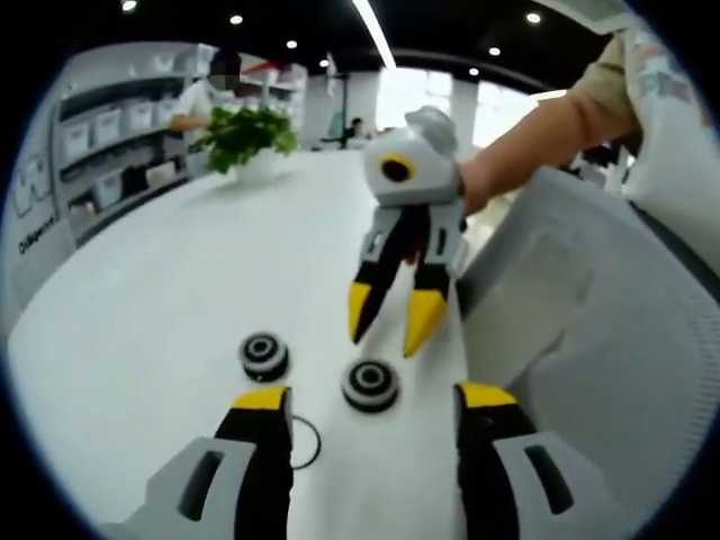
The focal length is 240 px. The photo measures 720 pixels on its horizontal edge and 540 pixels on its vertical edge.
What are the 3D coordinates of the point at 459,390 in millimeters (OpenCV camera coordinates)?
(42, 53, 96)

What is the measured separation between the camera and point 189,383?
152 mm

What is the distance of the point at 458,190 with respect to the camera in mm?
187

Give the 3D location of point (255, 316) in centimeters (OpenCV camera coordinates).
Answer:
(-11.8, 4.3, 23.0)

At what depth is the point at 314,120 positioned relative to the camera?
3905 mm

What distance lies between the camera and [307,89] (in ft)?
11.58

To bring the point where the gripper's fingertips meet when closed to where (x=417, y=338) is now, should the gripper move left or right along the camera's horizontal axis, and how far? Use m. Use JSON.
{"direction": "right", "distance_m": 0.030}

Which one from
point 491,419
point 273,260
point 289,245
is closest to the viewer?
point 491,419

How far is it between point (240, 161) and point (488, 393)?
2.645 ft

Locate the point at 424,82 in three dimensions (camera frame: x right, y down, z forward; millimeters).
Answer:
(1125, -3845, 3517)

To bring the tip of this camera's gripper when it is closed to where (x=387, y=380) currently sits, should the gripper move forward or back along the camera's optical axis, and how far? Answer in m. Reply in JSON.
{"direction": "forward", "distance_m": 0.046}

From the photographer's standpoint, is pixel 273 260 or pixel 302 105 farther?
pixel 302 105

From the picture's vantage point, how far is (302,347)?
204 mm

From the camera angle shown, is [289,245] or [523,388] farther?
[289,245]

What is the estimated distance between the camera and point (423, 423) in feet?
0.49

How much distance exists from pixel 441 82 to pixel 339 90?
80.81 inches

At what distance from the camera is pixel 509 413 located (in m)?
0.07

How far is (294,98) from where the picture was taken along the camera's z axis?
3.16m

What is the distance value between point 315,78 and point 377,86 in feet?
4.08

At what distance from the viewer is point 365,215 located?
0.47 meters

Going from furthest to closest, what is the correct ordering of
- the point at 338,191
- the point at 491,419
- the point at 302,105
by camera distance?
the point at 302,105 → the point at 338,191 → the point at 491,419

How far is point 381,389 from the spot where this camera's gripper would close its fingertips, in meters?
0.05

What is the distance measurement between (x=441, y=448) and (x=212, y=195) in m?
0.86

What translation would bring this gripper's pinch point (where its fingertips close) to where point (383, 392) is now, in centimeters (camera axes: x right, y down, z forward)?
(0.7, 2.4, 4.0)

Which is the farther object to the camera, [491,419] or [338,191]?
[338,191]

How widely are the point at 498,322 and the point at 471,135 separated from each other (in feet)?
16.80
